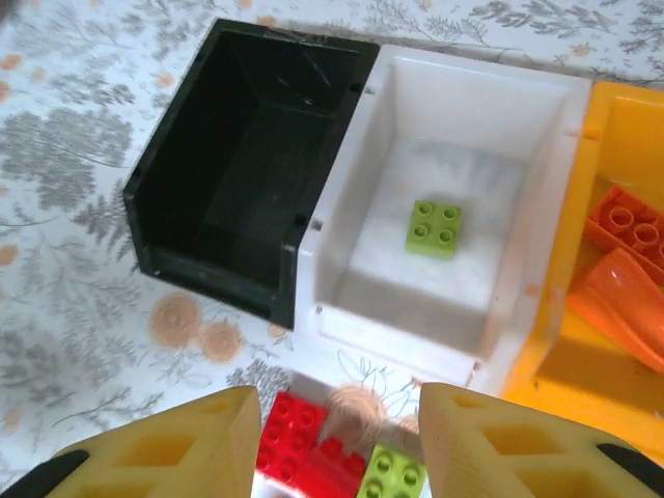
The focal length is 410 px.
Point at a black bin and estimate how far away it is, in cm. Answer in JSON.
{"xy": [249, 197], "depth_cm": 31.6}
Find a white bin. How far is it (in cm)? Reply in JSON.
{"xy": [348, 228], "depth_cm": 25.7}
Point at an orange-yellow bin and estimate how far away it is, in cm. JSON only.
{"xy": [566, 363], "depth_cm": 24.4}
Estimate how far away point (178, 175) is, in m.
0.277
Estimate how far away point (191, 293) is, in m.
0.304
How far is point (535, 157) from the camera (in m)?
0.265
